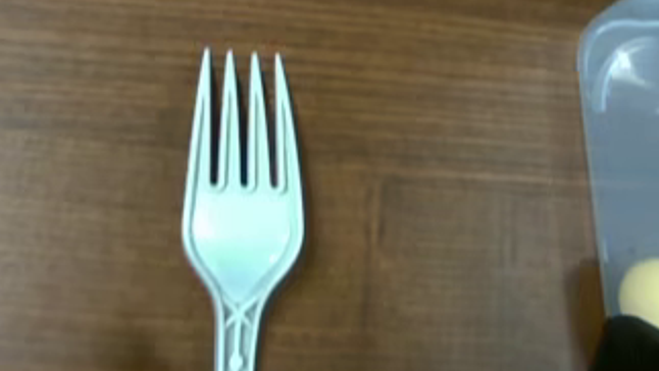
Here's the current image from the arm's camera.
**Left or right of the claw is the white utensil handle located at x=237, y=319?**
left

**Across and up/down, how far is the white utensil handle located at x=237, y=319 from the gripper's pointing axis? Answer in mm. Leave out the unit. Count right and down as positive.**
(-11, 37)

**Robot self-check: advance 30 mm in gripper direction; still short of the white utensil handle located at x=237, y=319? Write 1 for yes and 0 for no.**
1

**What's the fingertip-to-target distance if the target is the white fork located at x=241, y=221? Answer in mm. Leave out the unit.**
62

